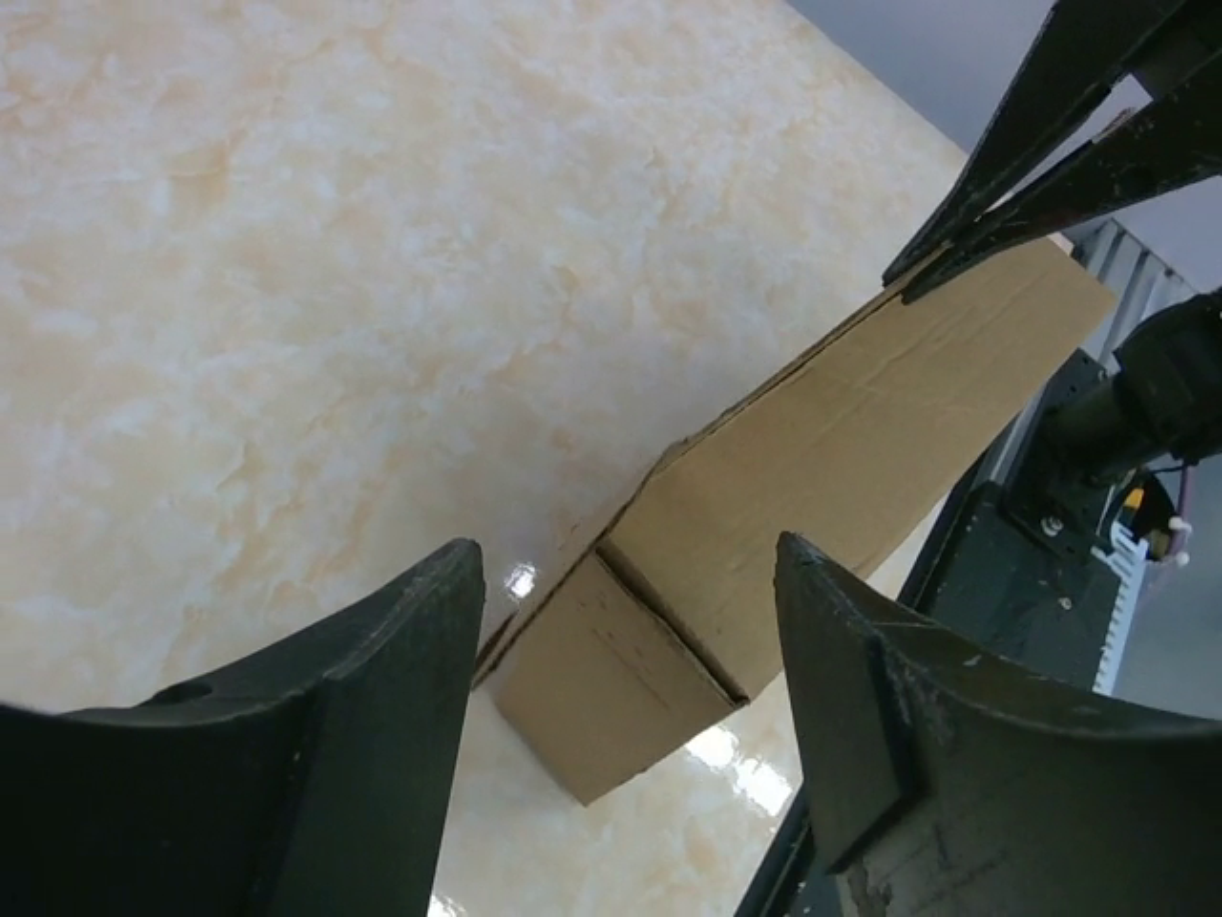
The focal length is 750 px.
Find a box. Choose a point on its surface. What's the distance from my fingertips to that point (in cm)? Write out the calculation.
Where the fingertips would meet: at (625, 556), depth ~ 14.9 cm
Box: at (652, 640), depth ~ 19.7 cm
Forward = object depth - fingertip depth = 19.7 - 14.9 = 4.8 cm
Right of the fingertips ~ 0.7 cm
Down from the fingertips ~ 2.8 cm
Distance = sqrt(forward**2 + right**2 + down**2) = sqrt(4.8**2 + 0.7**2 + 2.8**2) = 5.6 cm
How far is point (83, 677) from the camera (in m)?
0.290
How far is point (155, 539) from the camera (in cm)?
31.9
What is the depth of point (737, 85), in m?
0.606
